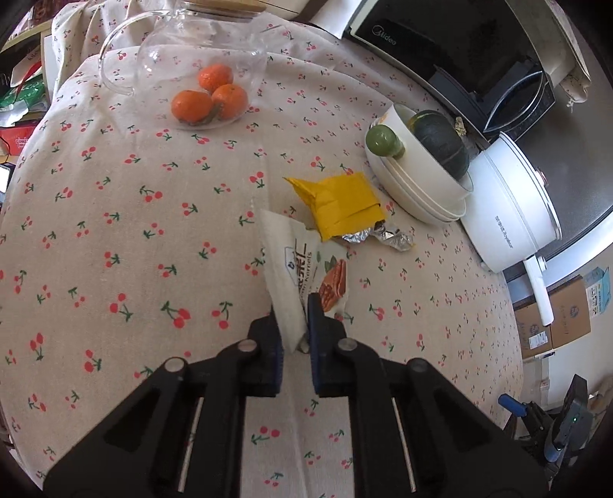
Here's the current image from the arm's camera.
Question: If I'm looking through this camera, how far away is the cherry-print tablecloth at (115, 238)?
Answer: about 11.9 centimetres

Question: Which would the camera see as farther away: the spot at pixel (353, 250) or the spot at pixel (356, 111)?
Answer: the spot at pixel (356, 111)

Question: The dark green squash at (441, 141) — depth?
Answer: about 21.5 centimetres

Question: Distance of the spot at pixel (185, 96) from the lens?
Answer: about 16.2 centimetres

Question: What's the depth to the spot at pixel (354, 74)?
Answer: about 28.3 centimetres

Question: Tell me the distance from the viewpoint to the spot at pixel (125, 342).
Answer: about 9.8 centimetres

Question: Say which is more distant from the camera: the spot at pixel (344, 228) or the spot at pixel (140, 226).
Answer: the spot at pixel (344, 228)

